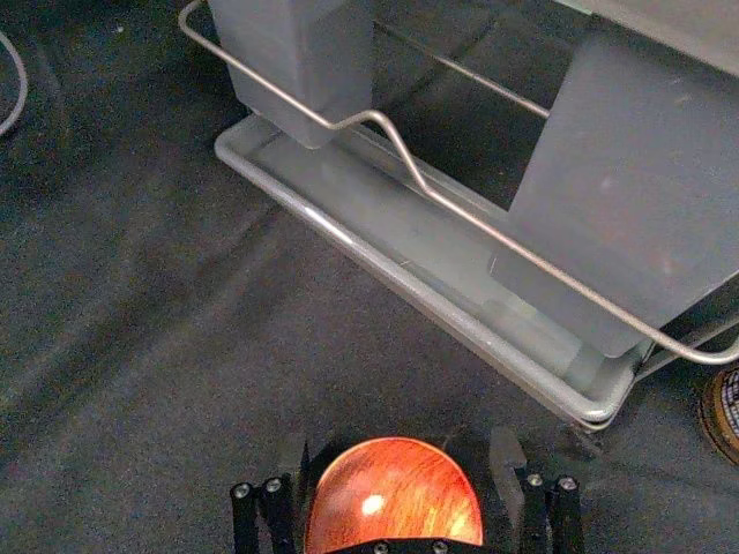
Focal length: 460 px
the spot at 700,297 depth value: 12.3cm.
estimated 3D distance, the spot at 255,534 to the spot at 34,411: 15.1cm.
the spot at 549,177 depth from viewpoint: 13.2cm.
